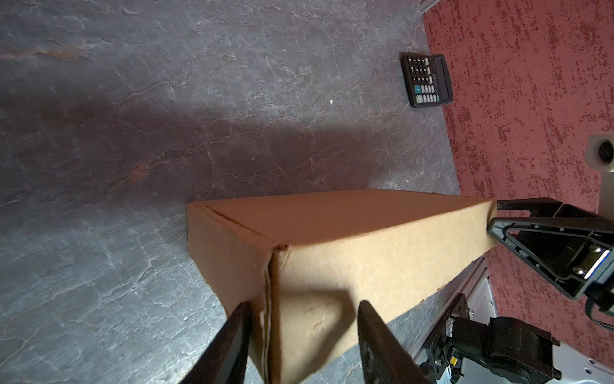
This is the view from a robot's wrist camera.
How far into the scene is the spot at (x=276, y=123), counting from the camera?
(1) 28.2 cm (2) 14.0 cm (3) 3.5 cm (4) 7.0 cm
1
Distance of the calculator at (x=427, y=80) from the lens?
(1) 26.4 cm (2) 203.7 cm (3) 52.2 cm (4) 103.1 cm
3
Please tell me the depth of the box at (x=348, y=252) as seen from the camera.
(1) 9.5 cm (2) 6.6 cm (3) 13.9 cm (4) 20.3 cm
1
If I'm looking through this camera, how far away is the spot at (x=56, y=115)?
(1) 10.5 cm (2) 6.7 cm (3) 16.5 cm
3
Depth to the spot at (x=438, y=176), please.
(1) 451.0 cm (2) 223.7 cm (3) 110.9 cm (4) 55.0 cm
4
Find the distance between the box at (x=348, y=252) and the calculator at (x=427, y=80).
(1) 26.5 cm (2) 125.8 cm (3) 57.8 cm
3
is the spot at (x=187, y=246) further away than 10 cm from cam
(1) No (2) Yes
2
